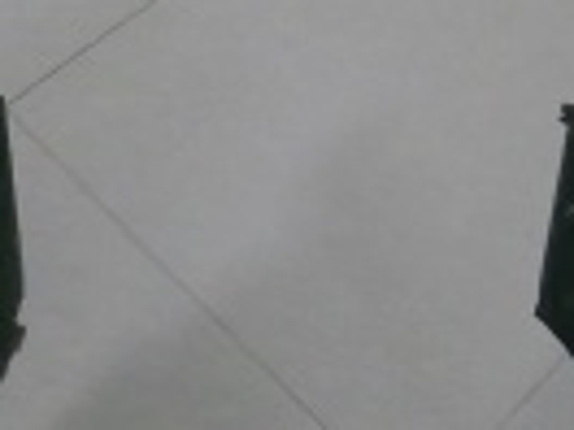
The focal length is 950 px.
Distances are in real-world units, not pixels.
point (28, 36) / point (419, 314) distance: 8.3 cm
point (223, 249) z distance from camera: 15.1 cm
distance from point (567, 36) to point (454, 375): 7.1 cm
